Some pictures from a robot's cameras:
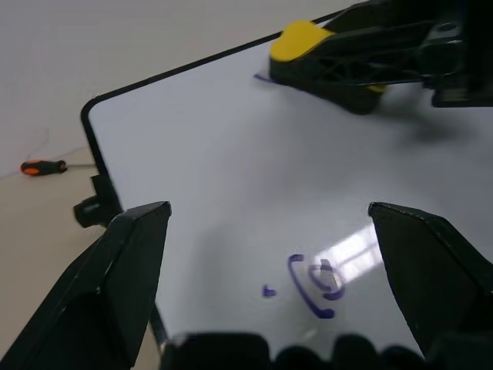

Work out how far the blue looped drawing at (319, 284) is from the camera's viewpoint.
6 inches
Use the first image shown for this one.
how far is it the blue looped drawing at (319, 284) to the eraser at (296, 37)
5 inches
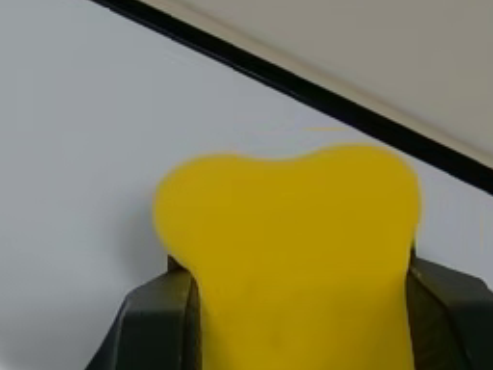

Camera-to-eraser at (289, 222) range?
4 inches
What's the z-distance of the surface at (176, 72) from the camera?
6 inches
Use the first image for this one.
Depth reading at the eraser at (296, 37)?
7 inches
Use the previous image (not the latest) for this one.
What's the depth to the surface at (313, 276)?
6 inches
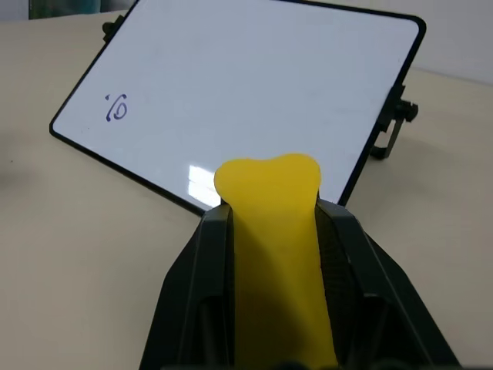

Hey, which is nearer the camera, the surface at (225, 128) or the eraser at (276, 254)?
the eraser at (276, 254)
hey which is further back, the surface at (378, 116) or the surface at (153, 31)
the surface at (153, 31)
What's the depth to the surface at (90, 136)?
11 inches
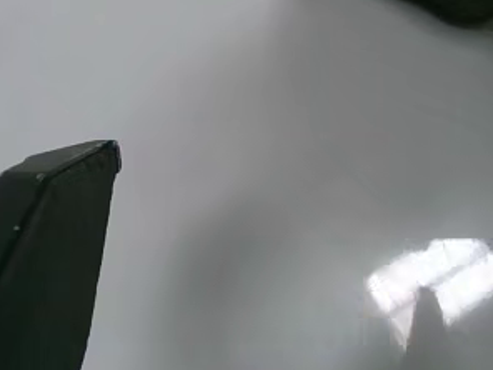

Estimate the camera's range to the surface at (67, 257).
3 inches
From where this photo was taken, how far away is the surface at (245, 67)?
7 inches
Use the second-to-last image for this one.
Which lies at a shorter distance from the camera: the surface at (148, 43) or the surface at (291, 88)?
the surface at (291, 88)
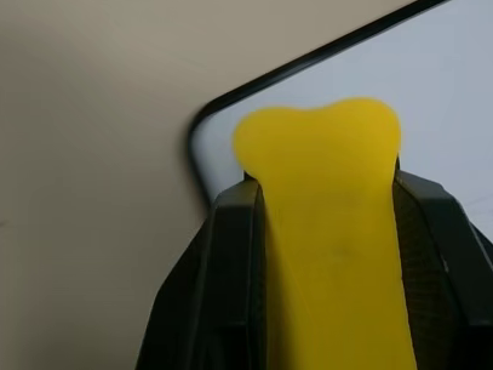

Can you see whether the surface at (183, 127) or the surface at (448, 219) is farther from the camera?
the surface at (183, 127)
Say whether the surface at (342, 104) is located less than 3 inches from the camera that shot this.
no
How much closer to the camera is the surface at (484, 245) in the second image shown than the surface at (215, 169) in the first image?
2 inches
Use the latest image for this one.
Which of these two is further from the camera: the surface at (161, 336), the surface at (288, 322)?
the surface at (288, 322)
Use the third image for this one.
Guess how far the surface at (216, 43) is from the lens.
11 inches
